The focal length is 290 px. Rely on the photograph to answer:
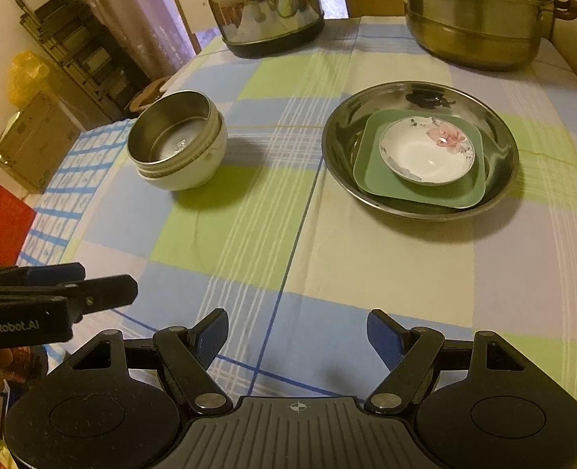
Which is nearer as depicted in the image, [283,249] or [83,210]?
[283,249]

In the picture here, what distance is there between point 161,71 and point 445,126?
7.261 feet

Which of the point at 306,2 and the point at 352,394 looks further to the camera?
the point at 306,2

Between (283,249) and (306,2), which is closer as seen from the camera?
(283,249)

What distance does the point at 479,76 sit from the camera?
346 mm

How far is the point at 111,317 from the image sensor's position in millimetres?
304

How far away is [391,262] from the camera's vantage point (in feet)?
0.833

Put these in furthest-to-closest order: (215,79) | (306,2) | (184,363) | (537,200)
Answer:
1. (215,79)
2. (306,2)
3. (537,200)
4. (184,363)

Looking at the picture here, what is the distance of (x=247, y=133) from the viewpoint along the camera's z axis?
0.402m

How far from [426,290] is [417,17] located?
0.432m

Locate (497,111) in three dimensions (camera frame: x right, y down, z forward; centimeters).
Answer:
(27.9, -16.6, 30.3)

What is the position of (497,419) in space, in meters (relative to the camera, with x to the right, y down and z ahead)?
(0.043, 0.038, 0.041)

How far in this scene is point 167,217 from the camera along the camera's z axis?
361 millimetres

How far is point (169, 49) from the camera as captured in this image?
1.627 m

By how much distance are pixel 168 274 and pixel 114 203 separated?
193 millimetres

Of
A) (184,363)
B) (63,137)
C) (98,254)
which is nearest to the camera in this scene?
(184,363)

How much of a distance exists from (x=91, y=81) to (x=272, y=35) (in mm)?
1877

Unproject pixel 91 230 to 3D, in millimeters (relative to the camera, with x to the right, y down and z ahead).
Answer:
(-313, -8, 400)

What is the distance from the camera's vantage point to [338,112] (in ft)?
1.052

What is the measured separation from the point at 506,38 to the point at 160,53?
6.910 ft

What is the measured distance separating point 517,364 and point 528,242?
0.750 feet

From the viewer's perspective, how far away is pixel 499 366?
0.216 feet

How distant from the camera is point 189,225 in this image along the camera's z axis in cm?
34.4
